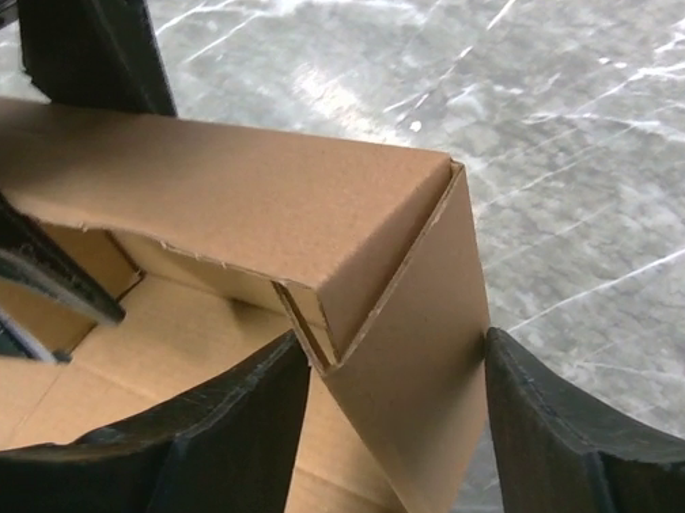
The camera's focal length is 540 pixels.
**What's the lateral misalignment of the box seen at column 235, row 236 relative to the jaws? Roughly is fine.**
left by 3 centimeters

